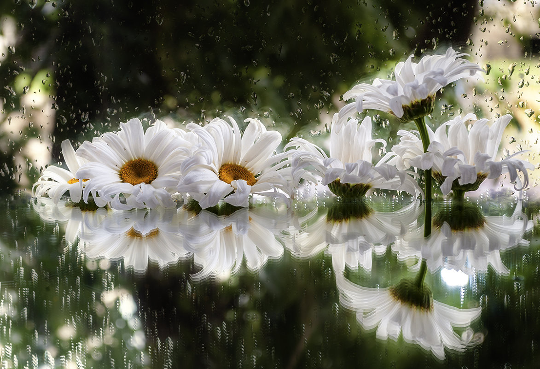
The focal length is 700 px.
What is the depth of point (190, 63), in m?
0.65
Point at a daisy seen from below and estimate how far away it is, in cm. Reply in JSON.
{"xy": [411, 86], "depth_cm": 42.5}
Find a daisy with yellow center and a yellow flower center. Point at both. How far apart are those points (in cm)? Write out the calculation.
Daisy with yellow center: at (235, 164), depth ≈ 49.3 cm
Yellow flower center: at (236, 174), depth ≈ 48.9 cm
Offset in the image plane ≈ 0.7 cm
Depth offset = 49.3 − 48.9 = 0.4 cm
Distance = √(offset in the image plane² + depth offset²) = √(0.7² + 0.4²) = 0.8 cm
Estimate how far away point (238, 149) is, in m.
0.49
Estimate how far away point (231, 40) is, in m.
0.64
